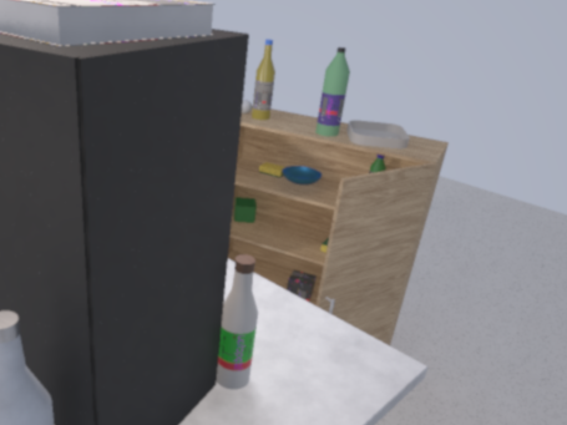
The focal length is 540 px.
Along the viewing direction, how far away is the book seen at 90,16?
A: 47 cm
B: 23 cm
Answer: A: 47 cm
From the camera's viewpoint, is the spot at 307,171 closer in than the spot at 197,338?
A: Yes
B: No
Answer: B: No
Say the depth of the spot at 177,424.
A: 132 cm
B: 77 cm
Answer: B: 77 cm
